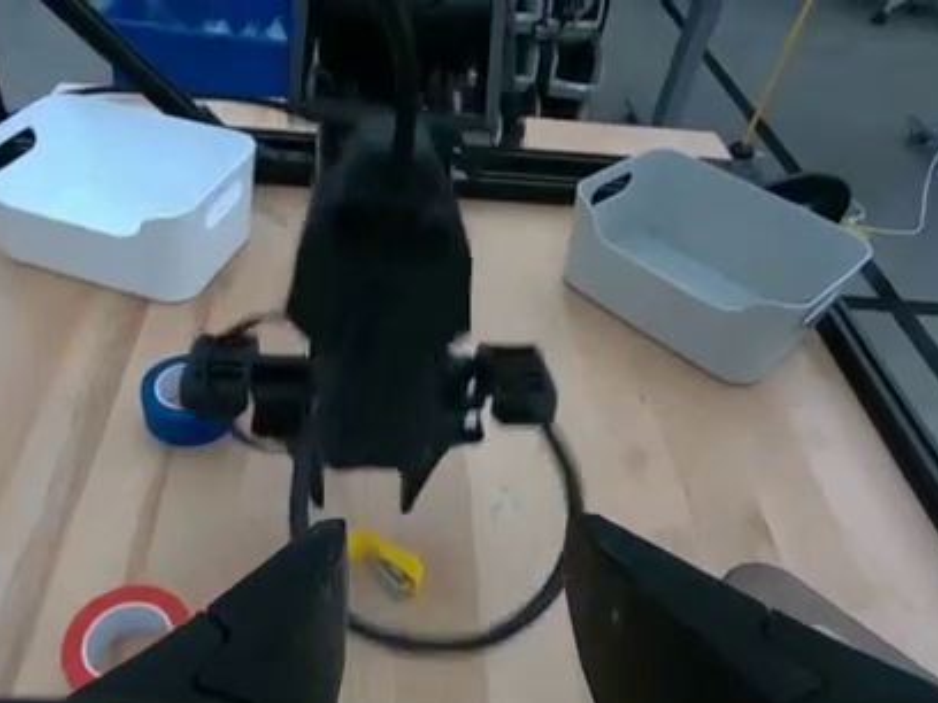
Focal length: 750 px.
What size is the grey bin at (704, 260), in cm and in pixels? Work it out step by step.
True size ≈ 20.1 cm
Edges: (580, 183), (812, 322)
Apparent size = √((812 - 580)² + (322 - 183)²) = 270 px
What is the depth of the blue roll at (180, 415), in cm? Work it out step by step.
True size ≈ 5.9 cm
Edges: (151, 369), (199, 445)
Apparent size = √((199 - 151)² + (445 - 369)²) = 90 px
Depth = focal length · true size / apparent size = 750 · 5.9 / 90 = 49.2 cm
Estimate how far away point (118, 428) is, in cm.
48.1
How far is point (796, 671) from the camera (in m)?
0.061
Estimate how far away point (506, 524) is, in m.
0.451
